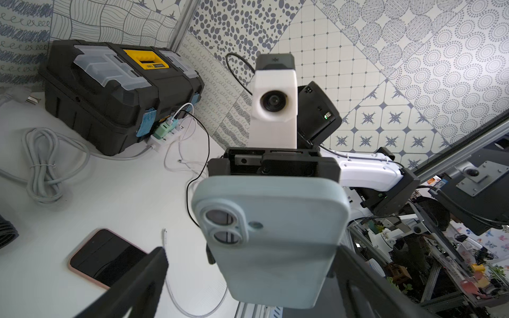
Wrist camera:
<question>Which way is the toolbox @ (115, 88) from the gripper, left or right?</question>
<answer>left</answer>
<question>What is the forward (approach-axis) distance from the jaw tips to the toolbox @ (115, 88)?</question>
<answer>13.1 in</answer>
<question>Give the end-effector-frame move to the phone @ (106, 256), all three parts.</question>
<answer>left 10.5 in, down 8.6 in, forward 6.0 in</answer>
